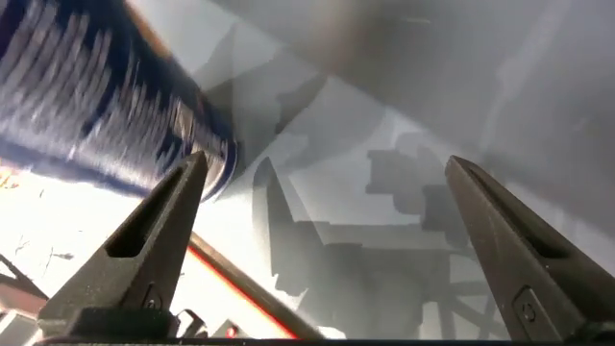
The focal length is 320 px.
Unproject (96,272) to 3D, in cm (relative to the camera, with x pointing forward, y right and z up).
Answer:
(7.2, -4.8, -2.3)

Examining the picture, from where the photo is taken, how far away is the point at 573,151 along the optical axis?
18.2cm

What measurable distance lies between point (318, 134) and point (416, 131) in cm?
5.9

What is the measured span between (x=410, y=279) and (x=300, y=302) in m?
0.059

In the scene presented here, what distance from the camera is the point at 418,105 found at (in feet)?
0.643

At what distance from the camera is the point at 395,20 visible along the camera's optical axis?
0.705 feet

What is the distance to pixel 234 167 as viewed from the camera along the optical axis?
189mm

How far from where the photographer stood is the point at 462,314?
16.0cm

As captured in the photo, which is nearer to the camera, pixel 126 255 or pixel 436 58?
pixel 126 255

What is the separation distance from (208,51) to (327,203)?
0.131 meters

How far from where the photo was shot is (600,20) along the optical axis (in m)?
0.205

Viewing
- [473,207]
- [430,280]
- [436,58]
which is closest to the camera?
[473,207]

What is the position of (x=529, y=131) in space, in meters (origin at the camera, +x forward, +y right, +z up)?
(0.187, 0.131, 0.023)

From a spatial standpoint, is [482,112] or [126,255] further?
[482,112]

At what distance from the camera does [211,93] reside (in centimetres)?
20.7

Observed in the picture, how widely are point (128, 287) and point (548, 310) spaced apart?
0.308 feet

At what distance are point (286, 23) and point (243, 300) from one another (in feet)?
0.585

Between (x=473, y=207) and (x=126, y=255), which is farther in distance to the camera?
(x=473, y=207)

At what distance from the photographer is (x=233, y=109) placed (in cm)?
20.3

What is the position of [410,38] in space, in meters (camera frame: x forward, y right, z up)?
(0.210, 0.068, 0.087)

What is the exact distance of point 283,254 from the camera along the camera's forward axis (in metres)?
0.174

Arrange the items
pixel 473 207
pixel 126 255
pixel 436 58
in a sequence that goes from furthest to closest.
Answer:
pixel 436 58
pixel 473 207
pixel 126 255

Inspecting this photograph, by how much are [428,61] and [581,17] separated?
0.339 ft
